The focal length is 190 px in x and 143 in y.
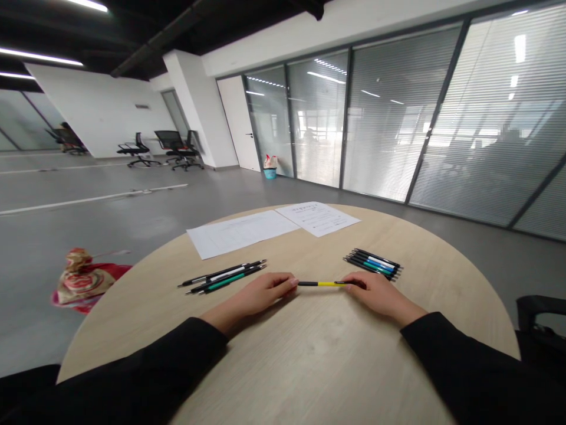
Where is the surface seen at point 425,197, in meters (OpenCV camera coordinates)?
(2.082, -0.291, 2.342)

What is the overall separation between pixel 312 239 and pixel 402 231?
0.314 meters

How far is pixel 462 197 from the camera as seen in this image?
2.364 m

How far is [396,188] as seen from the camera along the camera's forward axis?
512.0cm

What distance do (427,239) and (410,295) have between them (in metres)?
0.286

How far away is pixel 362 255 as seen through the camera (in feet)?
1.578

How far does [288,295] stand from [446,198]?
319.0 cm

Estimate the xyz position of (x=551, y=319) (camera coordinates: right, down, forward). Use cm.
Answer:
(77.4, 41.9, 36.3)

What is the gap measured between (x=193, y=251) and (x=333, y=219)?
45.3 centimetres

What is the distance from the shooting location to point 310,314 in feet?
1.143

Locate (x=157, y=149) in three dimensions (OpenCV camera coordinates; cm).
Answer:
(-297.9, -208.5, 571.6)

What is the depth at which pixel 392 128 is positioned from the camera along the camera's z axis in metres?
5.714

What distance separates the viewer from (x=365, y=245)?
0.525 meters

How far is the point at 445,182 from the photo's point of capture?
2.846 metres

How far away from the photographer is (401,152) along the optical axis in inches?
224.40

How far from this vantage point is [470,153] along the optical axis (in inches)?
154.47
